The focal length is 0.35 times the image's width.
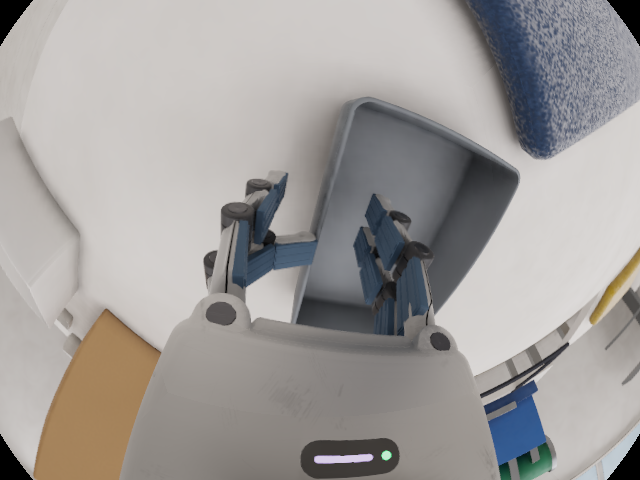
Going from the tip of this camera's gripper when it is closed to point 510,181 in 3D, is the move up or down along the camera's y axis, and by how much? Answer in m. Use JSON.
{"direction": "up", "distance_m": 0.032}

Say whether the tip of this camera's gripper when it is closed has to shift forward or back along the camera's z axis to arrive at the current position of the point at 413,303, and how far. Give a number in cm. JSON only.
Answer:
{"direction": "back", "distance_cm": 7.3}

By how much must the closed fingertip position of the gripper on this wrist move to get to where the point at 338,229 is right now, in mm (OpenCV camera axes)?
(15, 0, 66)

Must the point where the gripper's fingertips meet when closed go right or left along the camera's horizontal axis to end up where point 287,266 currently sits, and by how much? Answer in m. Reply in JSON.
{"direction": "left", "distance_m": 0.022}

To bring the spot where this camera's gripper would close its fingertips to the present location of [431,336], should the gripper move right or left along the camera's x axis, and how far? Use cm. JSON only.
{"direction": "right", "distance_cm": 3.1}

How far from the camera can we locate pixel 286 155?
0.586 ft

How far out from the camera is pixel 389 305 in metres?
0.106

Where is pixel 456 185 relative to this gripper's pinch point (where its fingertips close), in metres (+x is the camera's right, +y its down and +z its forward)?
(0.127, -0.041, 0.034)

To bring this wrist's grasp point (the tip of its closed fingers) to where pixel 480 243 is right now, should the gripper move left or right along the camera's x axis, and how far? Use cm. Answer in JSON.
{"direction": "right", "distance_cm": 12.4}

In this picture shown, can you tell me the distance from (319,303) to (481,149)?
228 millimetres

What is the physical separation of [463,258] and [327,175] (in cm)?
13.1

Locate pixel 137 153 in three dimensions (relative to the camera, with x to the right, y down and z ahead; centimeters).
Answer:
(-19.1, -9.1, 17.0)

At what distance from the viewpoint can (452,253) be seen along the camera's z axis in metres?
0.180

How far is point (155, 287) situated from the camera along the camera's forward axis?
0.281 meters

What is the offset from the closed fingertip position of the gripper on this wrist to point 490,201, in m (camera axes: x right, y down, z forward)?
(0.131, -0.020, -0.009)

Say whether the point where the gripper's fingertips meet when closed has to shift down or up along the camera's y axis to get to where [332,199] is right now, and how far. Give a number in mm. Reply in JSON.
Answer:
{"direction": "up", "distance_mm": 26}

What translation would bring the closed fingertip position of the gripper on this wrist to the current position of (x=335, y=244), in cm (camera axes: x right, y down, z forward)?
(1.3, 1.5, 7.6)

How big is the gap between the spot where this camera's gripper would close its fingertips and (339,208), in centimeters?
5.9

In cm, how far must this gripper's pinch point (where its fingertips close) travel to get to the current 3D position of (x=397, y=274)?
6.2

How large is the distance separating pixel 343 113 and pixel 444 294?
17.0 cm
